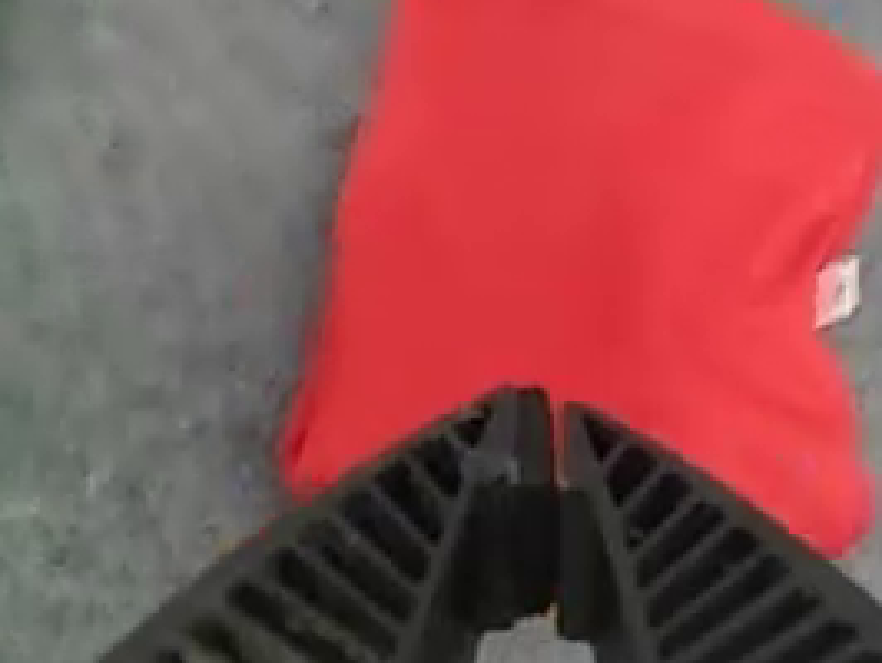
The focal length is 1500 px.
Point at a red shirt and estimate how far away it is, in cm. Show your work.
Position in the image: (598, 190)
Edge pixels: (346, 174), (857, 231)
Apparent span = sqrt((857 - 346)^2 + (231 - 174)^2) = 514 px
Actual span: about 12.6 cm
Distance from the camera = focal length * actual span / apparent span = 1500 * 12.6 / 514 = 36.8 cm
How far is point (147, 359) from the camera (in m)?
0.336
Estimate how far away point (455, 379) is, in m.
0.332
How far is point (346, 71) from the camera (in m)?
0.378
